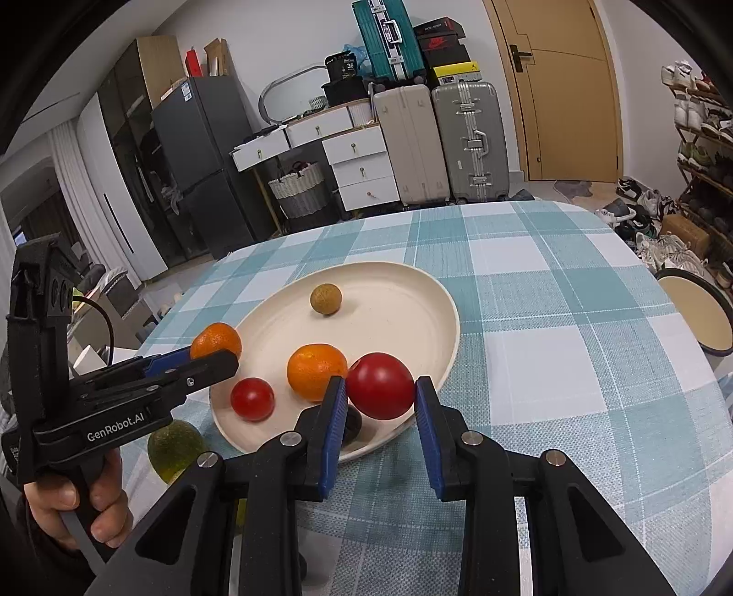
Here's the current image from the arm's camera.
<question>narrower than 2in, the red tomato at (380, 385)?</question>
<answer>Yes</answer>
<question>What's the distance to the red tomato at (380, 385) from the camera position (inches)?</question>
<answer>From the lens, the red tomato at (380, 385) is about 4.5in away.</answer>
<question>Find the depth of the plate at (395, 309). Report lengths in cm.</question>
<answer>The camera is separated from the plate at (395, 309) by 24.3cm.</answer>
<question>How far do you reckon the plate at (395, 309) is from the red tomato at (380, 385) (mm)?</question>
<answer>As the crow flies, the plate at (395, 309) to the red tomato at (380, 385) is 133mm.</answer>
